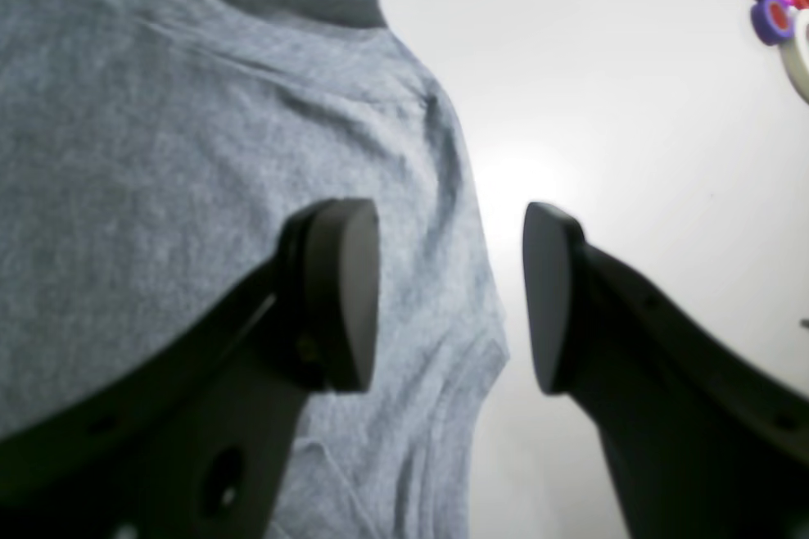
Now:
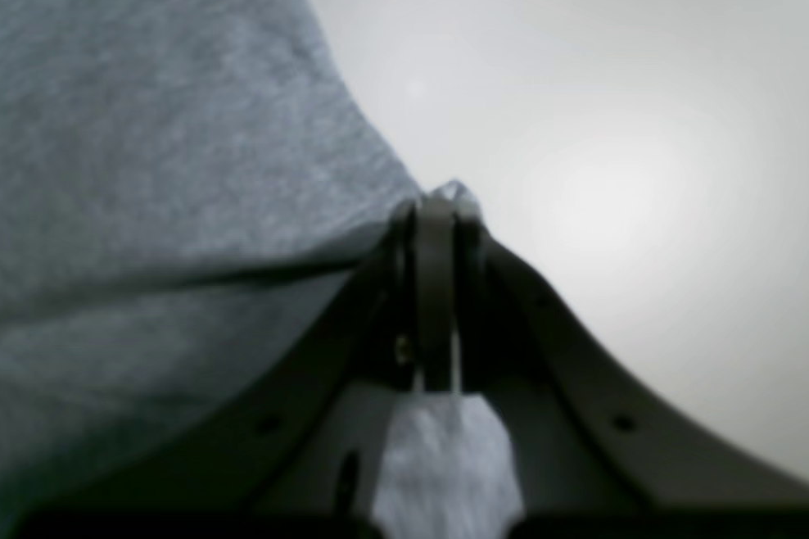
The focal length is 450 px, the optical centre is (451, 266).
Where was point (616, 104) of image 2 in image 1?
[497, 8]
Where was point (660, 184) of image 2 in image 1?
[518, 56]
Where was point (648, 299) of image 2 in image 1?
[508, 111]
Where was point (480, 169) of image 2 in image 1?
[418, 17]
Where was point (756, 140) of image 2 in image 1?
[574, 51]
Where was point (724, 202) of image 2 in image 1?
[554, 76]
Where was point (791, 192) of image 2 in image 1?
[592, 83]
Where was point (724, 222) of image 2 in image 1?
[553, 86]
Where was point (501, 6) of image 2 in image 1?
out of view
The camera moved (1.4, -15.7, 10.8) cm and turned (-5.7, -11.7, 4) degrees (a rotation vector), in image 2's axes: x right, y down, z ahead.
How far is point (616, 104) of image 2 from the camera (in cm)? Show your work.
Same point in image 1: (497, 8)
Lens distortion: small
With the camera's turn undone = (497, 8) rotated by (5.7, 11.7, -4) degrees = (577, -74)
Disparity in y = -74 - 104 = -178 px
Pixels from centre = -74 - 266 = -340 px
Depth = (focal length · move down - pixels from centre · move ahead) / disparity = (450 · (-15.7) - (-340) · 10.8) / (-178) = (-7065 - (-3672)) / (-178) = -3393 / (-178) = 19.1 cm
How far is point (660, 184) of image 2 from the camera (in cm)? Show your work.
Same point in image 1: (518, 56)
Lens distortion: small
With the camera's turn undone = (518, 56) rotated by (5.7, 11.7, -4) degrees = (604, -23)
Disparity in y = -23 - 184 = -207 px
Pixels from centre = -23 - 266 = -289 px
Depth = (focal length · move down - pixels from centre · move ahead) / disparity = (450 · (-15.7) - (-289) · 10.8) / (-207) = (-7065 - (-3121.2)) / (-207) = -3943.8 / (-207) = 19.1 cm
